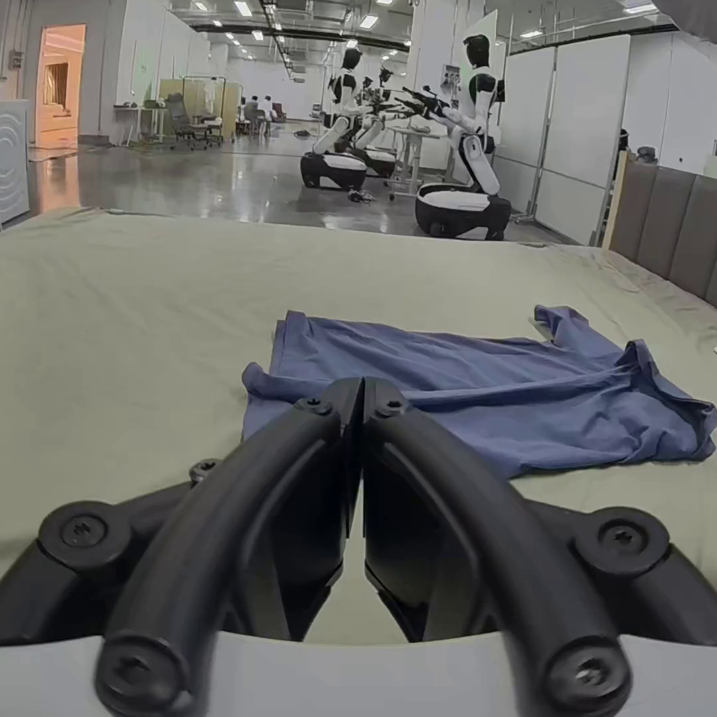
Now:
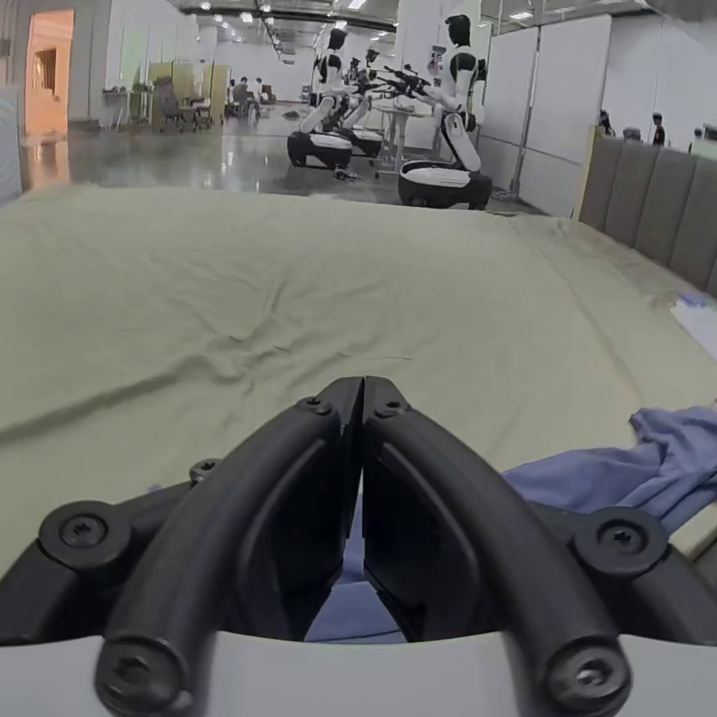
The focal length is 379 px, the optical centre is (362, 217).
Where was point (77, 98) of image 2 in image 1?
[87, 113]
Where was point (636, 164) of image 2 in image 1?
[671, 193]
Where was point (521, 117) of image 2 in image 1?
[538, 138]
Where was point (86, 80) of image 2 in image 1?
[97, 95]
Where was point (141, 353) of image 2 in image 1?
[158, 430]
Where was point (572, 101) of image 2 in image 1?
[591, 121]
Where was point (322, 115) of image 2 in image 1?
[336, 135]
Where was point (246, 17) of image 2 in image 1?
[257, 34]
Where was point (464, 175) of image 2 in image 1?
[484, 198]
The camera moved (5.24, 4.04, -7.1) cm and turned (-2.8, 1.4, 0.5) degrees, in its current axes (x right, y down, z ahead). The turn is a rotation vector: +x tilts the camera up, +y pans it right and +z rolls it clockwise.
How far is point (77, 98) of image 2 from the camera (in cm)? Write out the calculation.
Same point in image 1: (87, 113)
Lens distortion: too large to triangulate
Depth by eye ≈ 570.4 cm
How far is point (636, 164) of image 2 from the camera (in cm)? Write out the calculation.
Same point in image 1: (671, 193)
Lens distortion: too large to triangulate
Depth by eye ≈ 104.3 cm
